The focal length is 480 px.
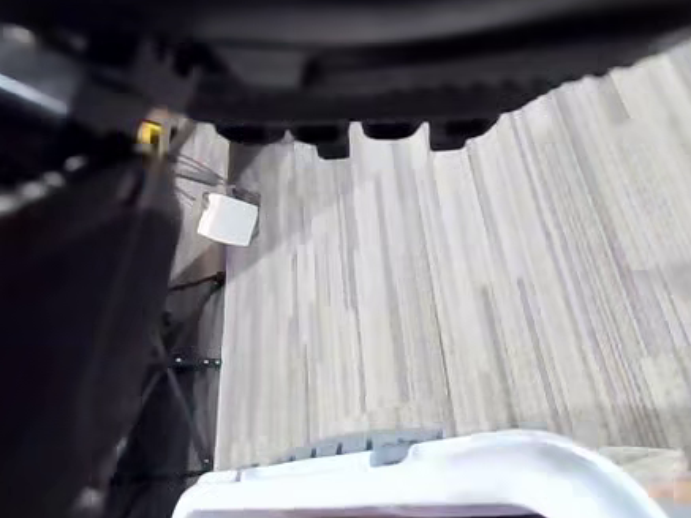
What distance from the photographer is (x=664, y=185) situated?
658 millimetres

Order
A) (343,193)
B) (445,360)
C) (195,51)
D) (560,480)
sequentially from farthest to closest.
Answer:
(343,193) > (445,360) > (560,480) > (195,51)

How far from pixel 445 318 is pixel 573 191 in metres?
0.304

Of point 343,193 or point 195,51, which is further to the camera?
point 343,193

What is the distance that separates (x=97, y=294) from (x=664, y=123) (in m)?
0.782

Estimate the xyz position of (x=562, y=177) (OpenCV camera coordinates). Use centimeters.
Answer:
(33.3, -12.5, 76.5)

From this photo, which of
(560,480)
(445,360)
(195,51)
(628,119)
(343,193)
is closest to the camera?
(195,51)

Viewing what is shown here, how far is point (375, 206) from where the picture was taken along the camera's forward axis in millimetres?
1080

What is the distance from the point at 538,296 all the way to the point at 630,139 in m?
0.257

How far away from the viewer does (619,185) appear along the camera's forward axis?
70.2 cm

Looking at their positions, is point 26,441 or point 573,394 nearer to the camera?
point 26,441

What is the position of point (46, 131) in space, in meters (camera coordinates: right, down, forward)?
(-0.034, -0.014, 0.051)

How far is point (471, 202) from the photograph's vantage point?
0.884m

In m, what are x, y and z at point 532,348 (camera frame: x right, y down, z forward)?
(0.283, 0.136, 0.768)

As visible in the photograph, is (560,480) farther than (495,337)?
No

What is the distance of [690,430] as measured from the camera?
1.996ft

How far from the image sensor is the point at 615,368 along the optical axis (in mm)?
677

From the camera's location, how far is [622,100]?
0.712m

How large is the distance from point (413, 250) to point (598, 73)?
3.020 feet

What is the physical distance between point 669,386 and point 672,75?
0.406 meters

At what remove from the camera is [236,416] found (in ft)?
4.649

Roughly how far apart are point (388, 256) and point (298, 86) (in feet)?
3.198

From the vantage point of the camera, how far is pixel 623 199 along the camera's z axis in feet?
2.278
